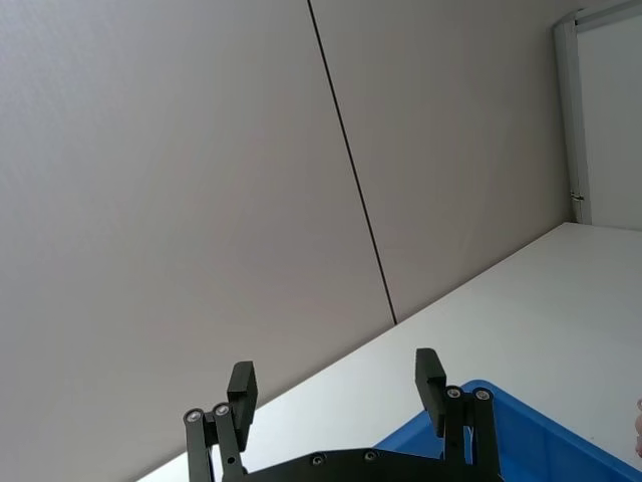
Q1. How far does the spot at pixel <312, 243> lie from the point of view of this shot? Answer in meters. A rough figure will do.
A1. roughly 0.52 meters

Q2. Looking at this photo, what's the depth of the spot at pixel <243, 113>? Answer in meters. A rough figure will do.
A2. roughly 0.46 meters

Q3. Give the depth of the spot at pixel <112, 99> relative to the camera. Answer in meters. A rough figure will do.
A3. roughly 0.40 meters

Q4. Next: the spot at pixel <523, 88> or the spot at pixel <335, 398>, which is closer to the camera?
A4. the spot at pixel <335, 398>

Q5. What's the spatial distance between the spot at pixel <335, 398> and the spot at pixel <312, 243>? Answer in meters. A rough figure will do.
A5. roughly 0.20 meters

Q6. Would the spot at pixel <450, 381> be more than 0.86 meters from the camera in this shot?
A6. no

